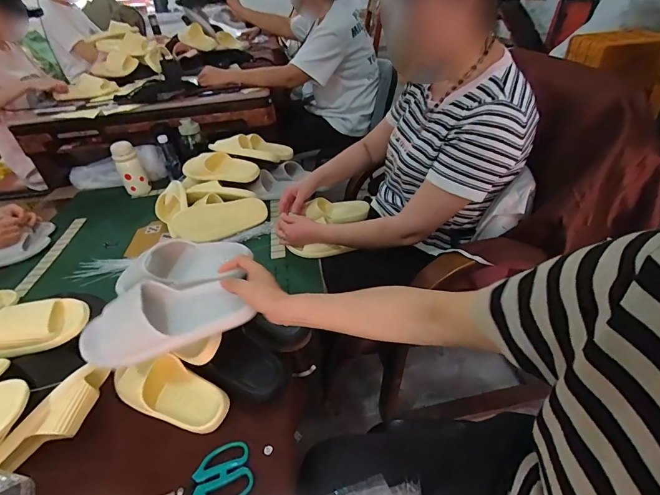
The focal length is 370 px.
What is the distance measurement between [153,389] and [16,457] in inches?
8.48

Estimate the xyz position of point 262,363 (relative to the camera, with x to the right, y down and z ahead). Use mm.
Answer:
(-126, 216, 679)

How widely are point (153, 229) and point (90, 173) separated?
0.564 m

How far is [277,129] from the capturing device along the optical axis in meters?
1.912

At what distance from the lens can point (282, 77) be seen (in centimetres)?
148.9

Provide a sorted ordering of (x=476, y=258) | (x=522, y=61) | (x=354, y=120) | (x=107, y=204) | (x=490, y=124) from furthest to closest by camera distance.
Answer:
1. (x=354, y=120)
2. (x=107, y=204)
3. (x=522, y=61)
4. (x=476, y=258)
5. (x=490, y=124)

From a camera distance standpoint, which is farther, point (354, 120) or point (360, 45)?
point (354, 120)

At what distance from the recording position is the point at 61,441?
2.003 ft

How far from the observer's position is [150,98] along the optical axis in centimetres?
140.7

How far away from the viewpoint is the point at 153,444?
599 mm

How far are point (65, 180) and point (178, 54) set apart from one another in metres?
0.915

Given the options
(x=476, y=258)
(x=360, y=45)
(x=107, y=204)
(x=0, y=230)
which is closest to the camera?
(x=476, y=258)

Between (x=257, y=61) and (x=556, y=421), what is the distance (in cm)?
210.7

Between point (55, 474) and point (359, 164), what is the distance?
90.5 centimetres

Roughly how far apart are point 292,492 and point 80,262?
918mm

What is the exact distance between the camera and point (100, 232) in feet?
3.985

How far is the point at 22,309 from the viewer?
71.1cm

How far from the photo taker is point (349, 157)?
1.024 m

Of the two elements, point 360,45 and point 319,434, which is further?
point 360,45

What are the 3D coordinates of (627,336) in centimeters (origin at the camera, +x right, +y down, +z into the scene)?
(17.9, 5.3, 22.0)

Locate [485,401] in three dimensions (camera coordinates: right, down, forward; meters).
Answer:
(0.500, 0.496, 1.176)

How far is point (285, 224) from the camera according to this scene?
95.9 cm

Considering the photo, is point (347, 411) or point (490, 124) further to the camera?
point (347, 411)
